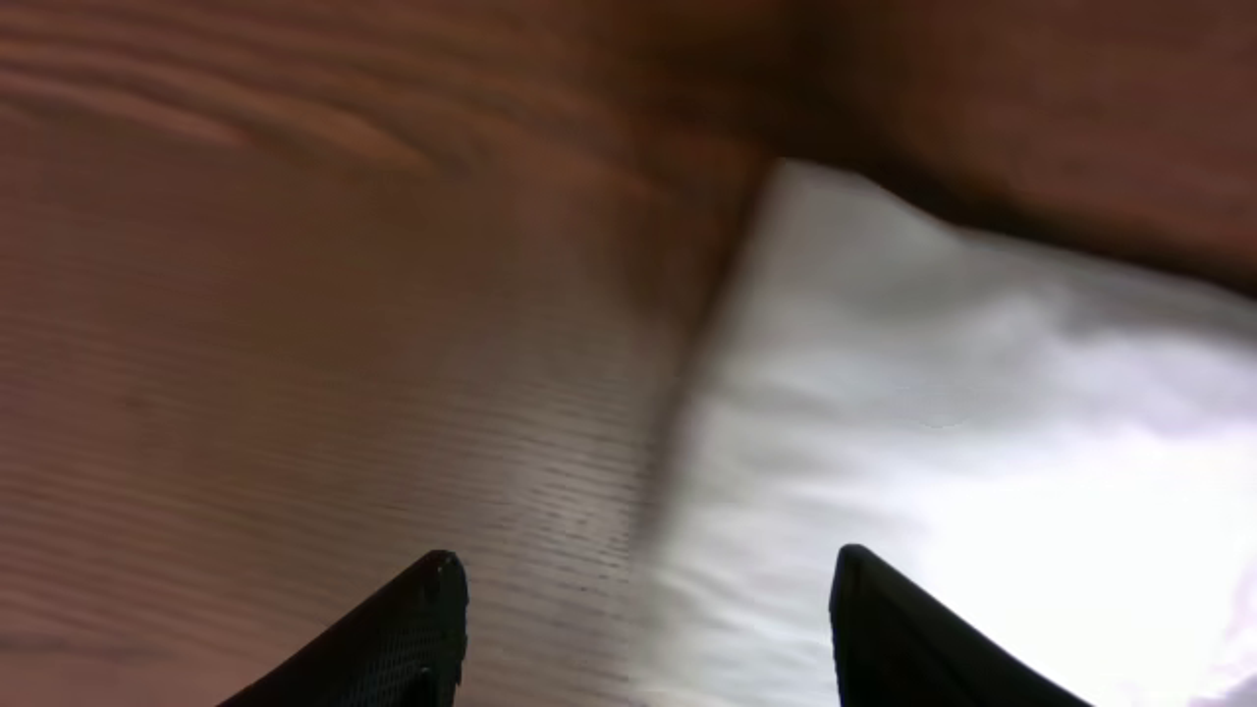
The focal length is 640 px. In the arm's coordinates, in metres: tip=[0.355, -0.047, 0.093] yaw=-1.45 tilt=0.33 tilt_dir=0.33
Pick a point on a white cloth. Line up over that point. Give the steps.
White cloth: at (971, 405)
Going straight down, the gripper lands at: (655, 420)
Offset right in the picture ≈ 0.093 m
Offset up in the picture ≈ 0.007 m
Picture right, in the arm's axes = (cos(yaw), sin(yaw)) = (cos(-1.45), sin(-1.45)) = (0.121, -0.993)
Picture up, in the arm's axes = (-sin(yaw), cos(yaw)) = (0.993, 0.121)
Move = offset right × picture right + offset up × picture up = 0.093 × (0.121, -0.993) + 0.007 × (0.993, 0.121) = (0.018, -0.092) m
Target = tip + move = (0.355, -0.047) + (0.018, -0.092) = (0.373, -0.139) m
Distance to move = √(0.018² + (-0.092)²) = 0.094 m
Lined up already (within 0.02 m)? 0.094 ≥ 0.02, so no
